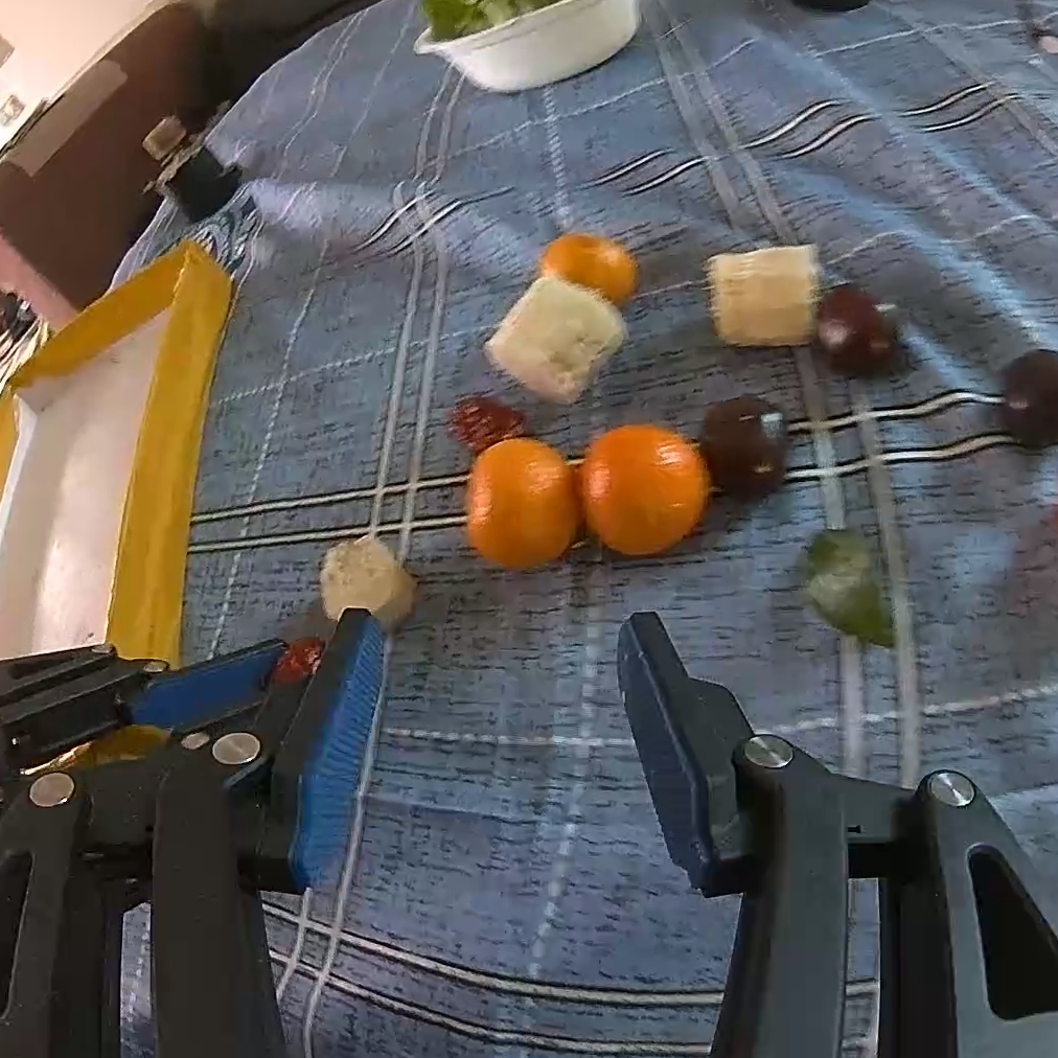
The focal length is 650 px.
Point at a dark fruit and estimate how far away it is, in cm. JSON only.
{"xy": [745, 433], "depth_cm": 16.9}
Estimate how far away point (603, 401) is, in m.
0.219
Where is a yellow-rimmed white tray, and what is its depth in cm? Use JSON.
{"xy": [66, 551], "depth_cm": 32.4}
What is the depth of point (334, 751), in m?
0.080
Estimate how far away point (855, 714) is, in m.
0.133
